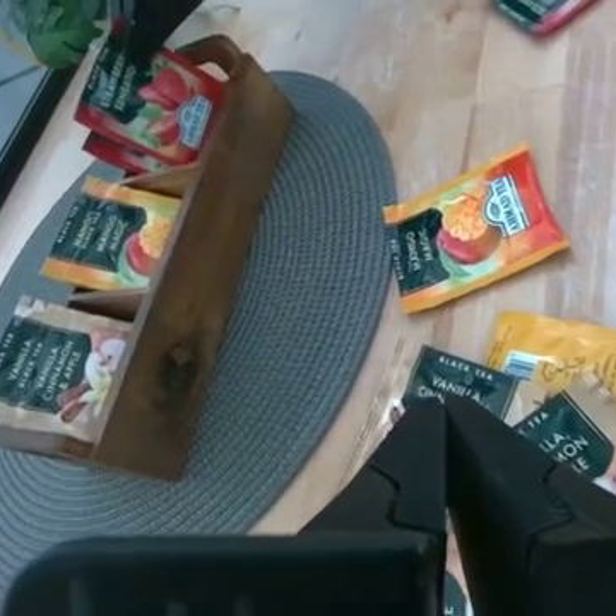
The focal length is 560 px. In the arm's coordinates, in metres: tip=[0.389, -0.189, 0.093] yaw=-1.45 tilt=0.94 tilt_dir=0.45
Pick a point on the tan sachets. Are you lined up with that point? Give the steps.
Tan sachets: pixel (584, 450)
Going straight down, the gripper lands at: (534, 501)
Error right in the image ≈ 0.020 m
Error up in the image ≈ 0.013 m
Image right, in the arm's axes = (cos(yaw), sin(yaw)) = (cos(-1.45), sin(-1.45)) = (0.121, -0.993)
Image up, in the arm's axes = (-sin(yaw), cos(yaw)) = (0.993, 0.121)
Move = error right · image right + error up · image up = 0.020 · (0.121, -0.993) + 0.013 · (0.993, 0.121) = (0.015, -0.018) m
Target = tip + move = (0.389, -0.189) + (0.015, -0.018) = (0.404, -0.207) m
Distance to move = √(0.015² + (-0.018)²) = 0.023 m
Lined up (within 0.02 m)? 0.023 ≥ 0.02, so no
